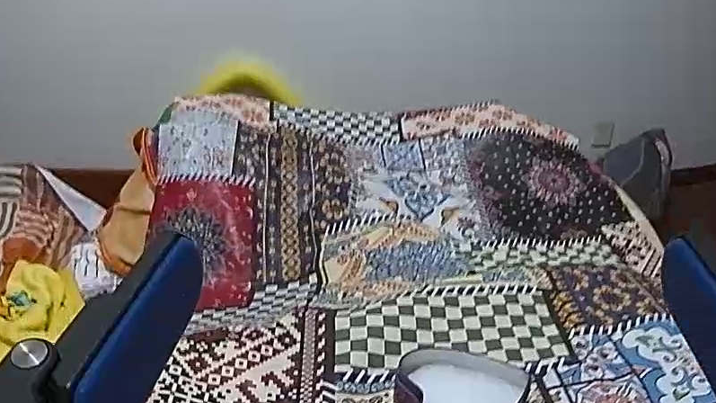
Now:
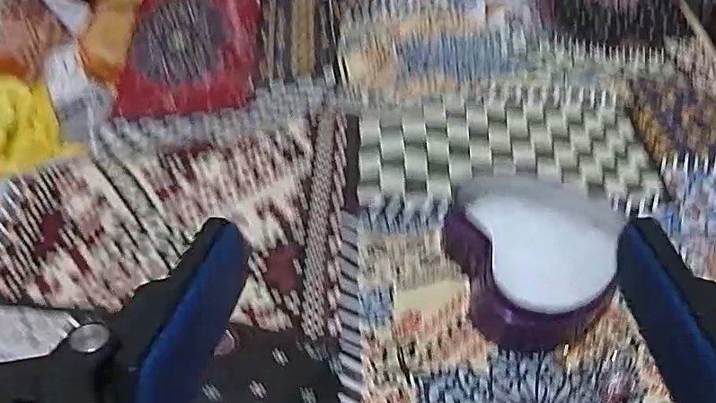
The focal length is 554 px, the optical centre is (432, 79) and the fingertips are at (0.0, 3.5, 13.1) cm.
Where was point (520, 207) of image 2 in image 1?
[450, 371]
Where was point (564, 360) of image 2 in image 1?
out of view
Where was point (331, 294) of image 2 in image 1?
out of view
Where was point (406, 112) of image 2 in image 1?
[369, 309]
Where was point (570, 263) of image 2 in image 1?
out of view
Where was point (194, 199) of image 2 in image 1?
[217, 370]
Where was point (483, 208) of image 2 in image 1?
[423, 373]
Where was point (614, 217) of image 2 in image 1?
[523, 374]
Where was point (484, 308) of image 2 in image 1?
out of view
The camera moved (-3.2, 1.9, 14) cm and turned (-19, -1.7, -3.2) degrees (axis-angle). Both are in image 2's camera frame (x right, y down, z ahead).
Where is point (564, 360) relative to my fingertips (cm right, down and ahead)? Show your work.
Match in image 1: out of view, so can't triangulate
Depth by eye ≈ 23.3 cm
Right of the camera ≈ 6.3 cm
Down from the camera ≈ 13.3 cm
Offset = (right, down, depth) - fingertips = (6.3, 13.3, 23.3) - (0.0, 3.5, 13.1) = (6.3, 9.8, 10.2) cm
Between the fingers? no
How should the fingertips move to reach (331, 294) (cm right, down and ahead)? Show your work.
Match in image 1: out of view, so can't triangulate
Depth by eye ≈ 26.7 cm
Right of the camera ≈ -5.2 cm
Down from the camera ≈ 11.1 cm
Offset = (right, down, depth) - fingertips = (-5.2, 11.1, 26.7) - (0.0, 3.5, 13.1) = (-5.2, 7.6, 13.6) cm
Between the fingers? no
